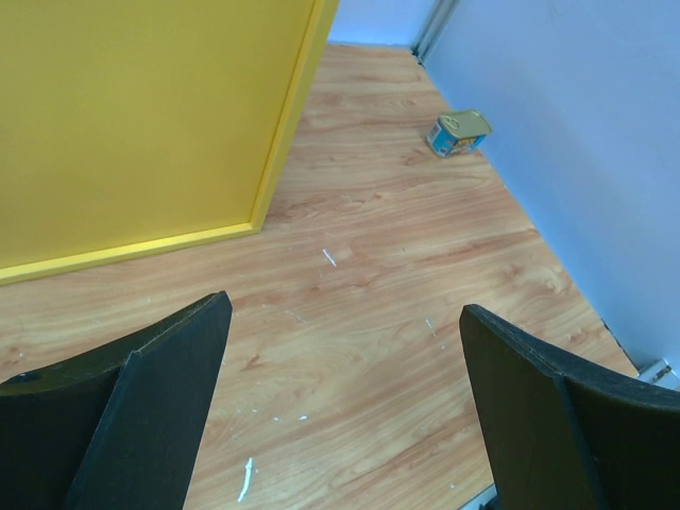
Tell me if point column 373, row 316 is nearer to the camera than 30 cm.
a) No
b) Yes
a)

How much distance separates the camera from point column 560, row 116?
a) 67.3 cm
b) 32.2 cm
a)

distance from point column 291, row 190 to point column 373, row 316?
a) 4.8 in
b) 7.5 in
b)

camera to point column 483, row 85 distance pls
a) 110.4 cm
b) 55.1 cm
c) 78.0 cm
c)

